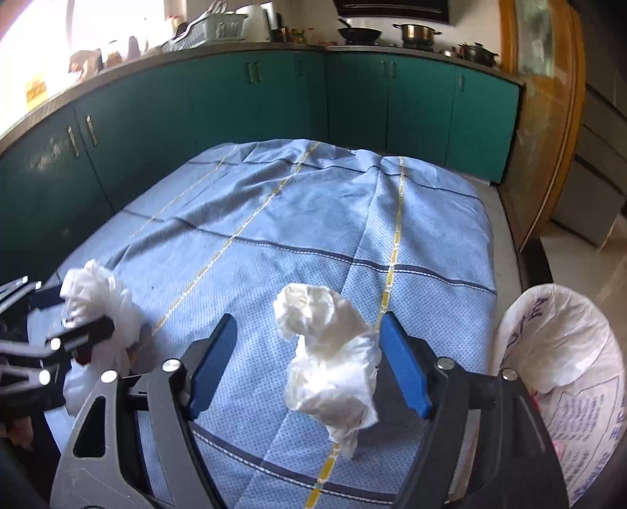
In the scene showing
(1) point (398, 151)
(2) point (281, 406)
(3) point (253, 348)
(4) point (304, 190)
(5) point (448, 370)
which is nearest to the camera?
(5) point (448, 370)

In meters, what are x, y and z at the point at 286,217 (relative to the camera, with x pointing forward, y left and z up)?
(0.248, 0.025, 0.039)

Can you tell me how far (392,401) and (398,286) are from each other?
8.6cm

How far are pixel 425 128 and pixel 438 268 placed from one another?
1.442 metres

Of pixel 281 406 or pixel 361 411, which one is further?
pixel 281 406

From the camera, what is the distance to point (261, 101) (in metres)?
0.895

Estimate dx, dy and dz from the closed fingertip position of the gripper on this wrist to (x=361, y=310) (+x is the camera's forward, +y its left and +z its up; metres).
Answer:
(0.032, -0.034, -0.002)

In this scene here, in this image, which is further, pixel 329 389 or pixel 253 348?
pixel 253 348

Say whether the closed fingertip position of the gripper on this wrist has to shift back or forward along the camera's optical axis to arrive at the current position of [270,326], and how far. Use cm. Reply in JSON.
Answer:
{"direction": "forward", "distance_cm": 2.9}

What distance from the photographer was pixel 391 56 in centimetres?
99.7

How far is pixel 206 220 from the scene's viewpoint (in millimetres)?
258

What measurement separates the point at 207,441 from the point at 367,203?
0.845 ft

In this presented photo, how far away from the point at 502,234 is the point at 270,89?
130.5cm

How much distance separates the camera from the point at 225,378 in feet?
0.427

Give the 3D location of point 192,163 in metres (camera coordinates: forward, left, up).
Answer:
(0.401, 0.227, 0.175)

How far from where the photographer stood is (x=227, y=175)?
1.120ft

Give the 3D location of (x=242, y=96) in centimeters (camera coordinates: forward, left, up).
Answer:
(78.8, 27.5, 63.8)

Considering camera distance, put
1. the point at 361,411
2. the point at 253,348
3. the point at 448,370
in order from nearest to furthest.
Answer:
the point at 448,370
the point at 361,411
the point at 253,348

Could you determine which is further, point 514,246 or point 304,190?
point 514,246

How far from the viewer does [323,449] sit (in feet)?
0.321

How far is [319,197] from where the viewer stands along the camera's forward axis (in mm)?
271

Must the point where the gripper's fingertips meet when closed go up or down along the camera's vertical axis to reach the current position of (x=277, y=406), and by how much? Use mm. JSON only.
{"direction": "down", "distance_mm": 51}

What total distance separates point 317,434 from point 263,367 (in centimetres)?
5.3

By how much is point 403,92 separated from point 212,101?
43.27 inches

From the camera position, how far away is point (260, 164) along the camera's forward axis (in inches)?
13.60

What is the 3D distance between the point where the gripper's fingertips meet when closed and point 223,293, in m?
0.087

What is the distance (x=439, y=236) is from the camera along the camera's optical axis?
0.682ft
